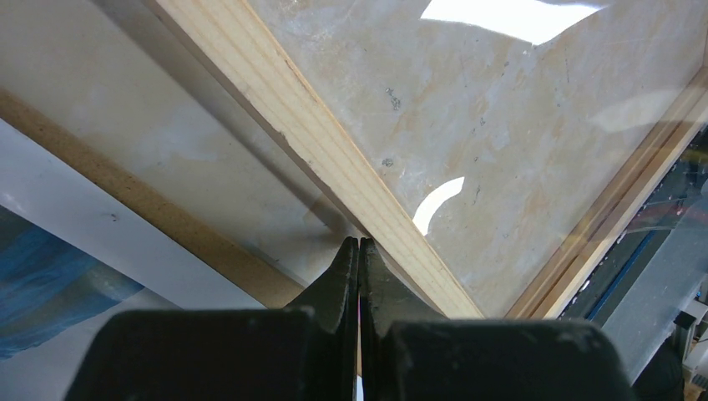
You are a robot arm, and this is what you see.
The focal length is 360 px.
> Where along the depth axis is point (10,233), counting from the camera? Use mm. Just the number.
87
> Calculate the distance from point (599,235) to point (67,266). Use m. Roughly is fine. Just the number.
0.34
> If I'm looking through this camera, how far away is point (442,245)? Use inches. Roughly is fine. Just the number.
8
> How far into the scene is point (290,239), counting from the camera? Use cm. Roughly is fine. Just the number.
14
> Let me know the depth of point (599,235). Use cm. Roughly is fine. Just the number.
29
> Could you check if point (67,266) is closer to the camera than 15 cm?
Yep.
